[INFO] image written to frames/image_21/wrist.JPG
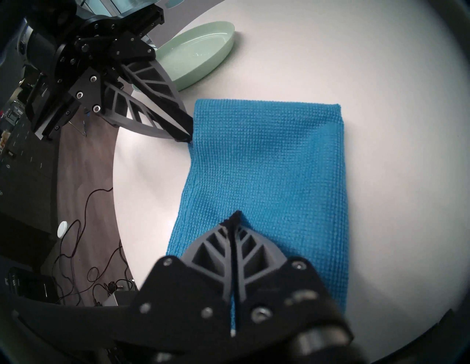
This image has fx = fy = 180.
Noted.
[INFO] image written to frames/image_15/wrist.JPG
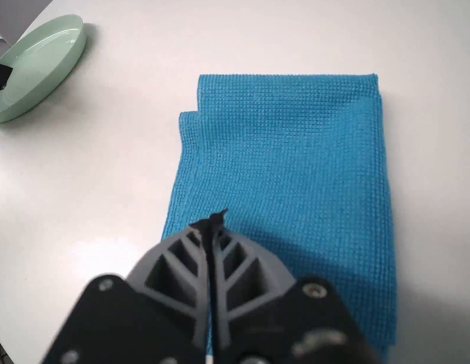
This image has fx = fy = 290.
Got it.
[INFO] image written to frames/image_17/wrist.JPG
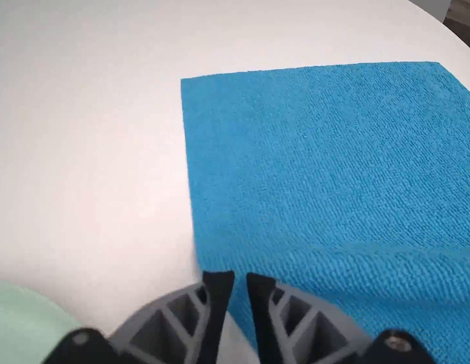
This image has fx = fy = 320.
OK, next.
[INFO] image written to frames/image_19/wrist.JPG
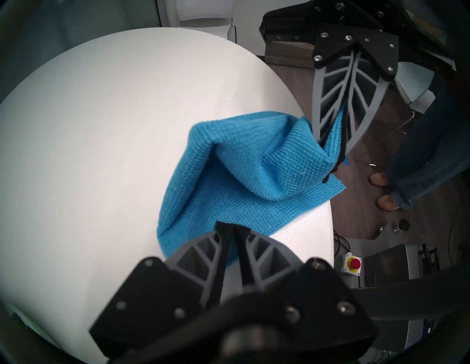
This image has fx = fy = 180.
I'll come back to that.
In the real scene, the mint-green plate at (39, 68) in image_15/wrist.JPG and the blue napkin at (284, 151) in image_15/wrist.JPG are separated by 35.0 centimeters, point to point.
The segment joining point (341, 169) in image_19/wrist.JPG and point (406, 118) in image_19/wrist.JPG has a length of 119.8 centimeters.
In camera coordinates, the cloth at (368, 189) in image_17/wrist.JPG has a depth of 17.5 centimeters.
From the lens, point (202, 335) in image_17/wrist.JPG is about 8.0 centimeters away.
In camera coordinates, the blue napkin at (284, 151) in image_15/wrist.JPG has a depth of 15.9 centimeters.
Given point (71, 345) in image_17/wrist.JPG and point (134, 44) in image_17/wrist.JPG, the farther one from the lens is point (134, 44) in image_17/wrist.JPG.
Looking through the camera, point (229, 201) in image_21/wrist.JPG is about 13.0 centimeters away.
